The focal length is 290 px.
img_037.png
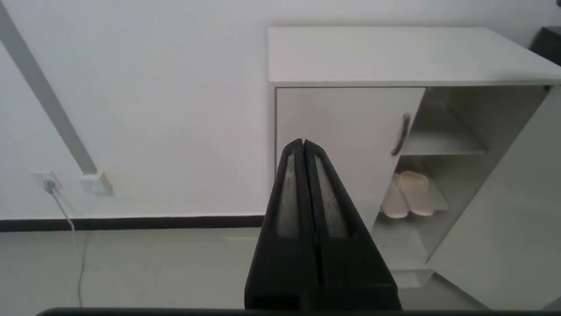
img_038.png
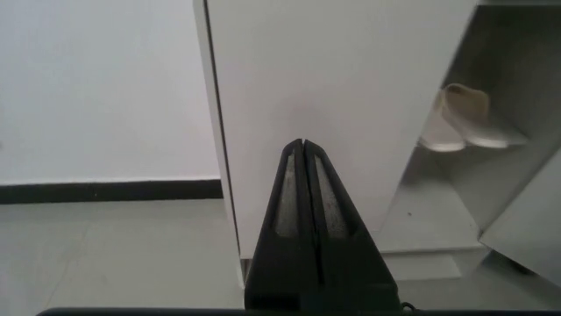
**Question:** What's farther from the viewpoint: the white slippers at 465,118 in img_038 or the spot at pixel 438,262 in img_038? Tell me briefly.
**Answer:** The spot at pixel 438,262 in img_038 is the more distant one.

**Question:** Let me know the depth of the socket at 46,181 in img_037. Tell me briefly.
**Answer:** The camera is 856 mm from the socket at 46,181 in img_037.

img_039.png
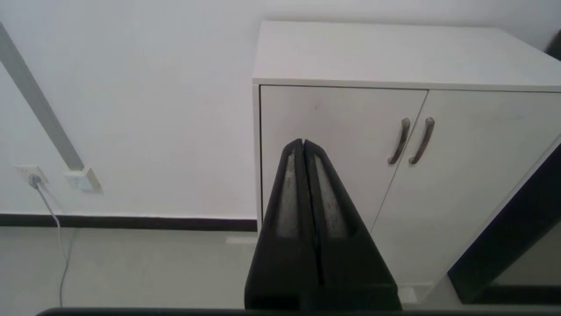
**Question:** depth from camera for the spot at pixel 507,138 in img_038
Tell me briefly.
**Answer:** Approximately 410 mm.

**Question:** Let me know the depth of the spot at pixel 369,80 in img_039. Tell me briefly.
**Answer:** Depth: 367 mm.

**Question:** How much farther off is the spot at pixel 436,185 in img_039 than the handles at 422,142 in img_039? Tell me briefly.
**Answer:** By about 72 mm.

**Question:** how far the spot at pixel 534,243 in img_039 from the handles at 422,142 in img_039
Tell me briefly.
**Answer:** The distance is about 434 mm.

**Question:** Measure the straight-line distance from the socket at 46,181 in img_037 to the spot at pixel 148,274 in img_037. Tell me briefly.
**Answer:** Approximately 415 mm.

